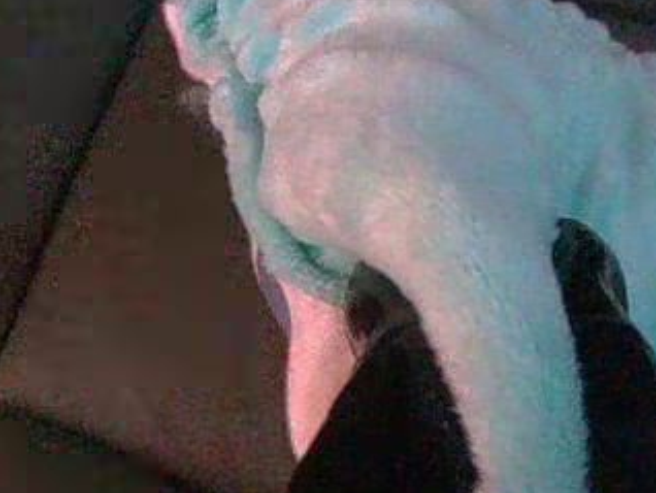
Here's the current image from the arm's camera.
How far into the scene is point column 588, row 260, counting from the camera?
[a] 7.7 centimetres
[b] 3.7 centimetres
[a] 7.7 centimetres
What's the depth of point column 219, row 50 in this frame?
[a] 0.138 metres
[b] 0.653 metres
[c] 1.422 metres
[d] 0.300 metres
[a] 0.138 metres
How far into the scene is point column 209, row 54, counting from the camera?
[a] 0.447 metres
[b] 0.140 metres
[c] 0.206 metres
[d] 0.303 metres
[b] 0.140 metres
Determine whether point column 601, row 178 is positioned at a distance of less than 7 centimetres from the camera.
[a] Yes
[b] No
[b] No
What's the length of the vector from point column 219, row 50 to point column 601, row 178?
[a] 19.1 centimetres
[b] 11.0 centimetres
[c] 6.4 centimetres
[c] 6.4 centimetres
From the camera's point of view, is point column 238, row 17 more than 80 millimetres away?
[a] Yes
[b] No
[a] Yes
